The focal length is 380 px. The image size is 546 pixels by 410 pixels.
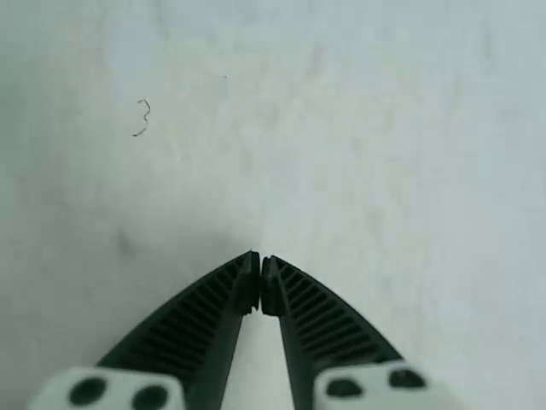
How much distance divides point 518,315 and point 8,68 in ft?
0.80

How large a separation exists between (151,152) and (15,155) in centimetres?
5.1

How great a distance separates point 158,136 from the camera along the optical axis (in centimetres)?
15.9

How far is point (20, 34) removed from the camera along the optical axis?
153mm

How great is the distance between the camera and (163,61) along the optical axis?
0.528 feet

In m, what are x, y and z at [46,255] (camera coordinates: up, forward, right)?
(-0.020, 0.150, -0.091)

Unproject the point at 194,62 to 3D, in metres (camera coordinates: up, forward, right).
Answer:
(0.060, 0.163, -0.037)

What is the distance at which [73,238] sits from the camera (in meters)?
0.15

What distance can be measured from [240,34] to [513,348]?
189 mm

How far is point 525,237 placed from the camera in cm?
18.1

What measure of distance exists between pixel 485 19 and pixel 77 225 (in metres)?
0.20

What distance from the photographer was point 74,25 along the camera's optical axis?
157 mm

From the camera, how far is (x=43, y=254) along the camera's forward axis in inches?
5.91

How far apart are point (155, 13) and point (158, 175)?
6.8 centimetres

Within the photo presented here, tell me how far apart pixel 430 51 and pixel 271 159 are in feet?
0.29

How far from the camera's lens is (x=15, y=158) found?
150 mm

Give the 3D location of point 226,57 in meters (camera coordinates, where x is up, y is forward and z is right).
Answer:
(0.063, 0.165, -0.024)

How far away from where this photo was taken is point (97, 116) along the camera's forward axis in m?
0.16
